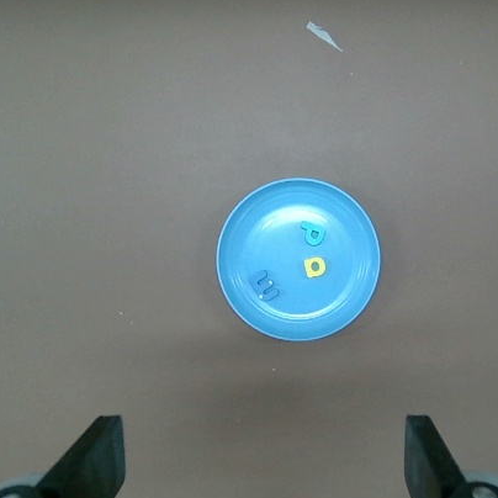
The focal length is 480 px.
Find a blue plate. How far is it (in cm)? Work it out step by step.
Location: (298, 245)
Edge pixels: (217, 260), (380, 260)
Apparent size = 380 - 217 = 163 px
True size ≈ 19.7 cm
Distance from the camera = focal length · true size / apparent size = 480 · 19.7 / 163 = 58.0 cm
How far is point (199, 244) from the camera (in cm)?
60.3
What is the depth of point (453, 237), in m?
0.60
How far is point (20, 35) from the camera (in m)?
0.59
